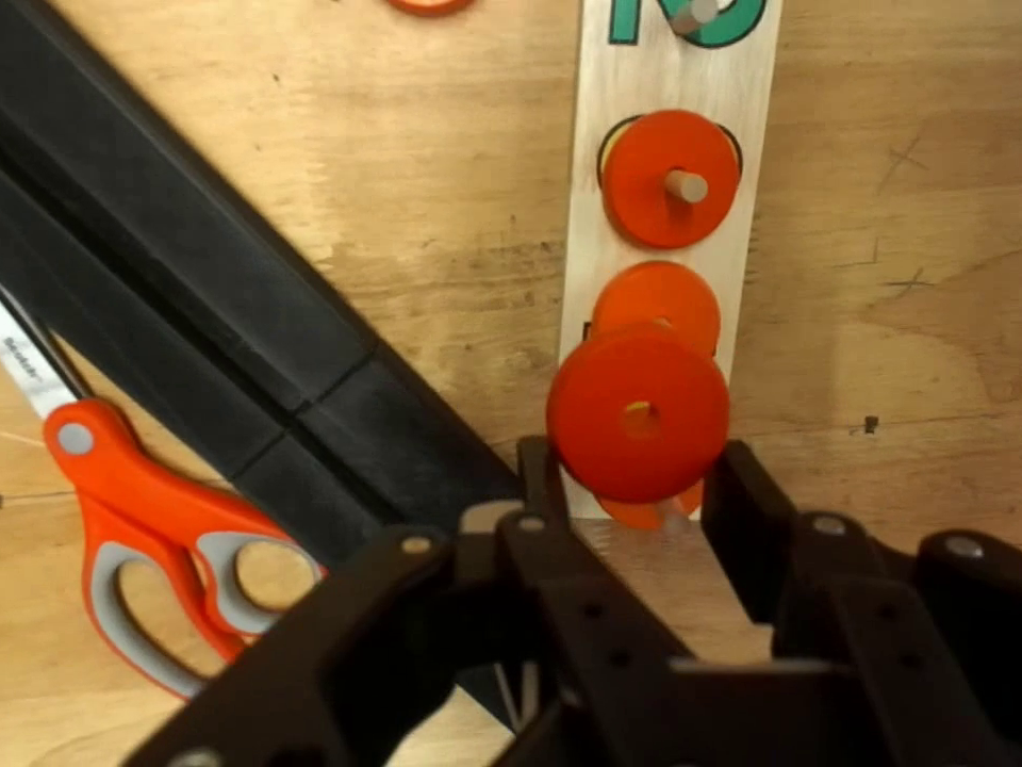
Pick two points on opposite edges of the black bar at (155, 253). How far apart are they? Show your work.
Actual size ≈ 6.6 cm
Opposite edges: (72, 345), (223, 179)
Size in the image = sqrt((223 - 72)^2 + (345 - 179)^2) = 224 px
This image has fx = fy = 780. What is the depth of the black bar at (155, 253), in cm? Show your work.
Depth = focal length * actual size / size in the image = 780 * 6.6 / 224 = 23.0 cm
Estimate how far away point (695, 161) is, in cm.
20.9
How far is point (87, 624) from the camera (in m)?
0.27
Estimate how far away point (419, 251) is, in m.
0.24
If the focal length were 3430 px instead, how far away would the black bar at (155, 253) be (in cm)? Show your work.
Depth = focal length * actual size / size in the image = 3430 * 6.6 / 224 = 101.1 cm
